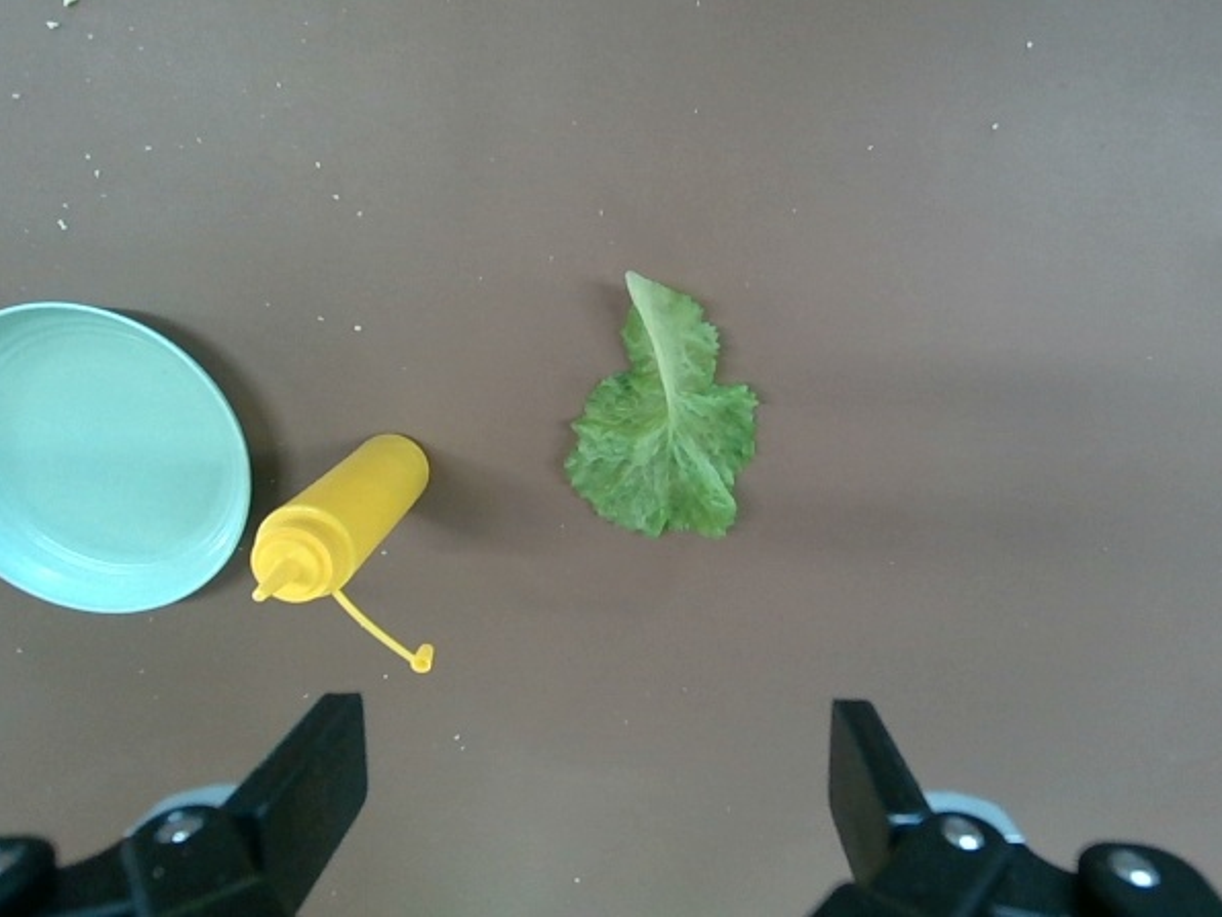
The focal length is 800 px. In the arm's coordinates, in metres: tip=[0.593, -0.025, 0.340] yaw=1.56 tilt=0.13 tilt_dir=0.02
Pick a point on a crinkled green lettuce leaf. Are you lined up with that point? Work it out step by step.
Crinkled green lettuce leaf: at (665, 425)
Spot straight below the gripper: (631, 395)
Offset right in the image ≈ 0.020 m
Offset up in the image ≈ -0.017 m
Image right, in the arm's axes = (cos(yaw), sin(yaw)) = (cos(1.56), sin(1.56)) = (0.011, 1.000)
Image up, in the arm's axes = (-sin(yaw), cos(yaw)) = (-1.000, 0.011)
Move = offset right × image right + offset up × image up = 0.020 × (0.011, 1.000) + (-0.017) × (-1.000, 0.011) = (0.017, 0.020) m
Goal = tip + move = (0.593, -0.025) + (0.017, 0.020) = (0.610, -0.005) m
Length of the move = √(0.017² + 0.020²) = 0.026 m
Lined up (within 0.02 m)? 0.026 ≥ 0.02, so no
